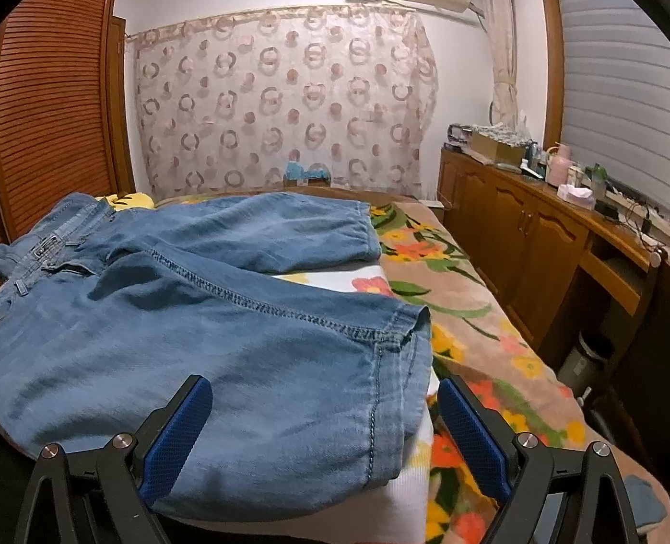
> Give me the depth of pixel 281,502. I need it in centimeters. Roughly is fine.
9 cm
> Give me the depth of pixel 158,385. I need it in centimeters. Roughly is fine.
14 cm
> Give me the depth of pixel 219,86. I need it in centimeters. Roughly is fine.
159 cm
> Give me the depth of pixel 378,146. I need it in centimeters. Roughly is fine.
184 cm
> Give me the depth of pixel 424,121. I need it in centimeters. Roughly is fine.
176 cm
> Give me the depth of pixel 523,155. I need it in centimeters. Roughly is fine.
128 cm
